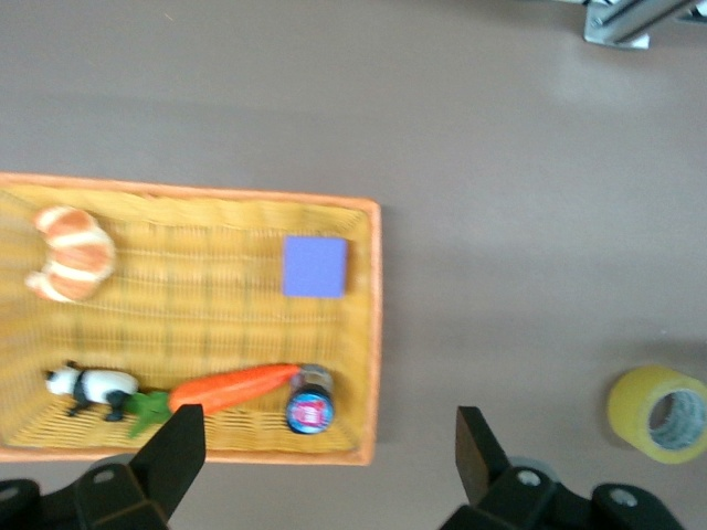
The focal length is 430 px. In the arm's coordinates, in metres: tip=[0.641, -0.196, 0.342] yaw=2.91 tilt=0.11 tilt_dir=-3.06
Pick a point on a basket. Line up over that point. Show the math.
Basket: at (192, 304)
Where the gripper would land: (319, 308)
Error right in the image ≈ -0.143 m
Error up in the image ≈ 0.009 m
Image right, in the arm's axes = (cos(yaw), sin(yaw)) = (cos(2.91), sin(2.91)) = (-0.973, 0.230)
Image up, in the arm's axes = (-sin(yaw), cos(yaw)) = (-0.230, -0.973)
Move = error right · image right + error up · image up = -0.143 · (-0.973, 0.230) + 0.009 · (-0.230, -0.973) = (0.137, -0.042) m
New position = tip + move = (0.641, -0.196) + (0.137, -0.042) = (0.778, -0.238) m
Distance to move = √(0.137² + (-0.042)²) = 0.143 m
Lined up to begin with (within 0.02 m)? 0.143 ≥ 0.02, so no
